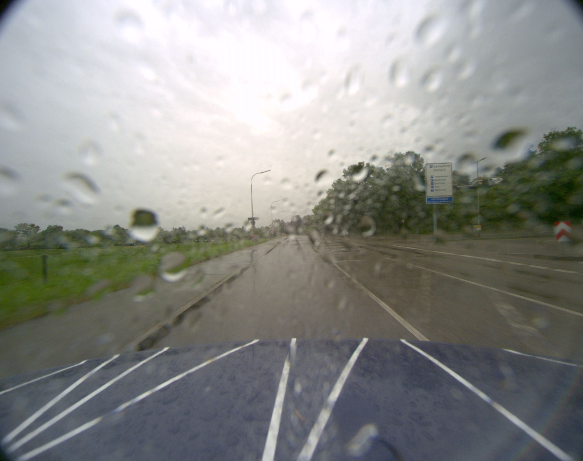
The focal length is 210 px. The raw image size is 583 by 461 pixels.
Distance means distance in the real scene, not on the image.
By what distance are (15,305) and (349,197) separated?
184 ft

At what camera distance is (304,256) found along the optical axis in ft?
44.4

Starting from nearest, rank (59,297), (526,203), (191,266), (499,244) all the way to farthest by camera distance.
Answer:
(59,297) < (191,266) < (499,244) < (526,203)

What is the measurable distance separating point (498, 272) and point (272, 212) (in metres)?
43.4

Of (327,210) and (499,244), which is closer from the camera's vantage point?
(499,244)

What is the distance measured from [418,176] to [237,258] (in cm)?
3724

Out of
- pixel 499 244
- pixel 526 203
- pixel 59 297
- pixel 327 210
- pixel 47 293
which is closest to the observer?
pixel 59 297

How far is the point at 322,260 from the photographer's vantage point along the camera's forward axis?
1184 cm

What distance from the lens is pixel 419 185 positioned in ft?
122

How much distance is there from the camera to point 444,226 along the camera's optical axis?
3697 centimetres

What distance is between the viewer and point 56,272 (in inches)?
917

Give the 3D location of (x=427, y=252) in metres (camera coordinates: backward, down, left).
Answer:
(-12.95, 1.32, -8.39)

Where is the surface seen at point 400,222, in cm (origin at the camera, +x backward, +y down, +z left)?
(-4285, -159, -2223)

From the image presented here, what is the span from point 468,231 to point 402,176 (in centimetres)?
1394

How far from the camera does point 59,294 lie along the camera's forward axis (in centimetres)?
535

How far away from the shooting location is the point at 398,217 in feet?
132

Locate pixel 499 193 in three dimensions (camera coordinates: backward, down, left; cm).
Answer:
(-3575, -631, -3549)

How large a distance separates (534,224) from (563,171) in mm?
7844

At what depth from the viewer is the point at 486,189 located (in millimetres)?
43815

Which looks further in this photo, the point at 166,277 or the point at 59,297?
the point at 166,277

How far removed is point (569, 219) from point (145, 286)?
5105cm

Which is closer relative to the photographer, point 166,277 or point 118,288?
point 118,288

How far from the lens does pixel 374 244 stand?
2086cm
